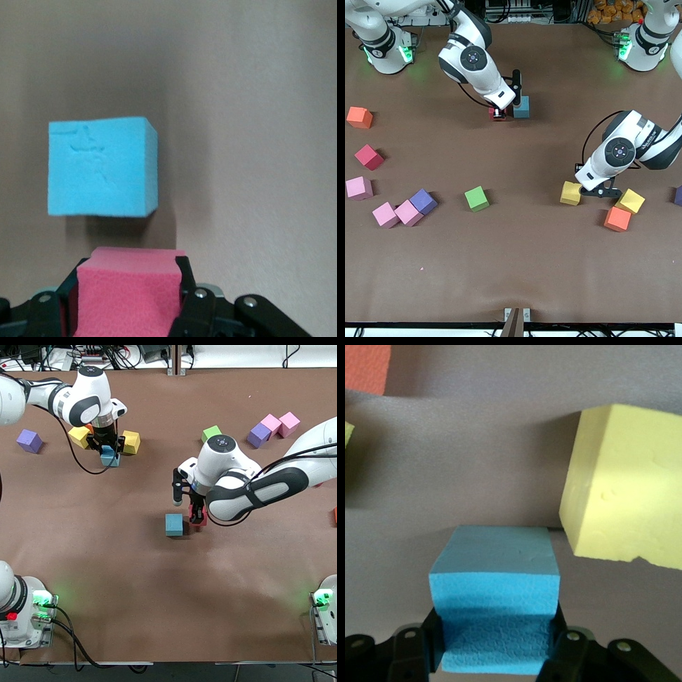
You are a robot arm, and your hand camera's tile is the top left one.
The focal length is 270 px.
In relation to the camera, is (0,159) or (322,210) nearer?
(322,210)

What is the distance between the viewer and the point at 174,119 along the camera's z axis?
0.707 feet

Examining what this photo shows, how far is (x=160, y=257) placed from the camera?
0.495 ft

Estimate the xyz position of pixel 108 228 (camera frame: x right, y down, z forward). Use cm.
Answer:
(-4.8, 4.8, 21.5)

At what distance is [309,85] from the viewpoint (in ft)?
0.679

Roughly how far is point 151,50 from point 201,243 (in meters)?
0.159

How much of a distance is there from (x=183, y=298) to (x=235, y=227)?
0.097 m

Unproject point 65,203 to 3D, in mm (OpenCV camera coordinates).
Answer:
(-63, 21, 162)

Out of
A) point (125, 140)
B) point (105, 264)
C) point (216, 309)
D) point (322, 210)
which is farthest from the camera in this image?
point (322, 210)

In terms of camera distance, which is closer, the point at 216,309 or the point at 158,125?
the point at 216,309

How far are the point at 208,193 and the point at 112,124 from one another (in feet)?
0.300

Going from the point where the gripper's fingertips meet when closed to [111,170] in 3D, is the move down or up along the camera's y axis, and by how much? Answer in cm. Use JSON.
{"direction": "up", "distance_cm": 5.9}

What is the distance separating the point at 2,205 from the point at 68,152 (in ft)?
0.364

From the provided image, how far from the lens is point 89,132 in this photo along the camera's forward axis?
163mm

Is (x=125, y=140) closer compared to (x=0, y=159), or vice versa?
(x=125, y=140)

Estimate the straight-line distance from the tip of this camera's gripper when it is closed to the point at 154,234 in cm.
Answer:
5.0

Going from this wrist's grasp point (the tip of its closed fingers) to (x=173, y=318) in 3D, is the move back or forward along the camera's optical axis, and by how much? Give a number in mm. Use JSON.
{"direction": "back", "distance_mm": 39}

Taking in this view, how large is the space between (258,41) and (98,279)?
0.662 feet

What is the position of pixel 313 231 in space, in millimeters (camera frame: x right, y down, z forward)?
(104, 45, 200)

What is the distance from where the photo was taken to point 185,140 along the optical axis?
0.700 ft

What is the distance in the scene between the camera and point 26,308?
108 millimetres

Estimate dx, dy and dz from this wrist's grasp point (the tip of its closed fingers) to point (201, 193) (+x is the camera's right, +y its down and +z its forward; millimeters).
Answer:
(46, -41, 47)

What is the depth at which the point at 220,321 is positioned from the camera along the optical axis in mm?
105

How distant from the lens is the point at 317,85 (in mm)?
206

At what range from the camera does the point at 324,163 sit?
202 mm

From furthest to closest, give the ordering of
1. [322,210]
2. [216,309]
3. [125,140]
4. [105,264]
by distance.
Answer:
[322,210]
[125,140]
[105,264]
[216,309]

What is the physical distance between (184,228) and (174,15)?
0.171 metres
